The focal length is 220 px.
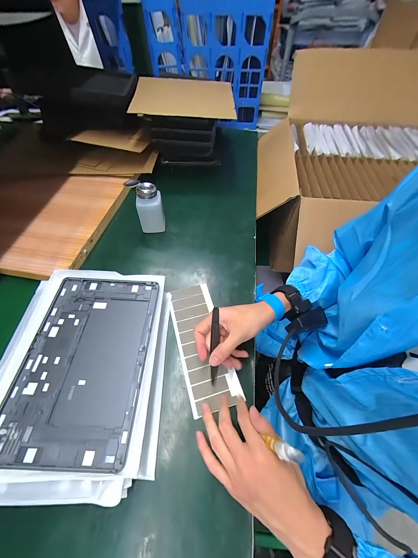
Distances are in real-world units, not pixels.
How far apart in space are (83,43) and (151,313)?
1908 mm

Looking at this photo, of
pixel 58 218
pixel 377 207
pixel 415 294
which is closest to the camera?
pixel 415 294

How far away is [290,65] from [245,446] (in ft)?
7.134

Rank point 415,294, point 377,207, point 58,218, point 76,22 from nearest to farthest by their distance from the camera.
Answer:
point 415,294 → point 377,207 → point 58,218 → point 76,22

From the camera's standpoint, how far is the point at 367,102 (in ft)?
2.549

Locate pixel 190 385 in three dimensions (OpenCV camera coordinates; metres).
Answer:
(-0.030, 0.167, 0.342)

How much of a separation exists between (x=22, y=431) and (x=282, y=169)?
2.574ft

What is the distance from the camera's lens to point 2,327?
0.387 meters

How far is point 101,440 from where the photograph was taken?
26.3cm

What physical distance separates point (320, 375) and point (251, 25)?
2.893ft

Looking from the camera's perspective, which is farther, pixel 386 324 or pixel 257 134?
pixel 257 134

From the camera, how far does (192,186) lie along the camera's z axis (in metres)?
0.640

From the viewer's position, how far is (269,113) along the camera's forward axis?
32.74 inches

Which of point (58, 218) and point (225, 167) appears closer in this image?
point (58, 218)

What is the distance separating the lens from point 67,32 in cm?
123.9

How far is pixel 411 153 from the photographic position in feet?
2.083

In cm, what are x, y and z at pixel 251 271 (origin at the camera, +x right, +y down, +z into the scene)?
(9.1, -1.6, 47.2)

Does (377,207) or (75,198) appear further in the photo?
(75,198)

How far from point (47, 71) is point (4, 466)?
1.255 metres

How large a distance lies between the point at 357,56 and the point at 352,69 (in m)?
0.033

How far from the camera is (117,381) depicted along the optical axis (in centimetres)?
30.1

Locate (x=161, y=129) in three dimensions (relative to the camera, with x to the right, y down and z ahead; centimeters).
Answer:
(-12.3, -38.4, 56.2)

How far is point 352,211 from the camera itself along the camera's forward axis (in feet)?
1.627
